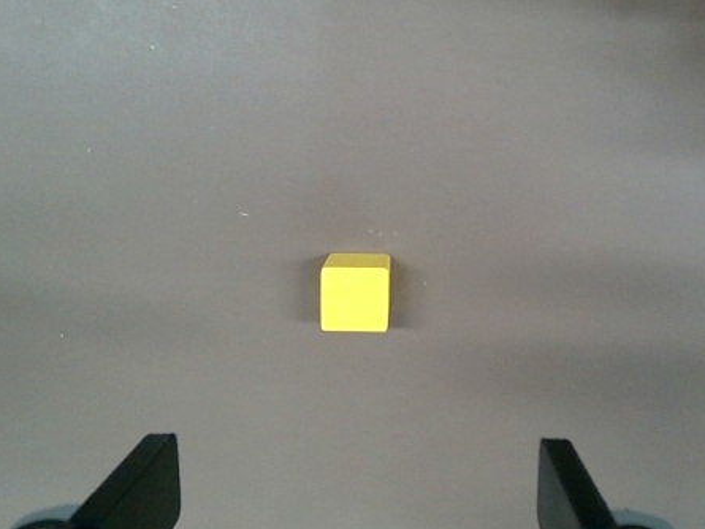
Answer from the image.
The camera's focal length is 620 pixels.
- Is a yellow block visible?
- yes
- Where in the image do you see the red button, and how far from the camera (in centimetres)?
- I don't see a red button.
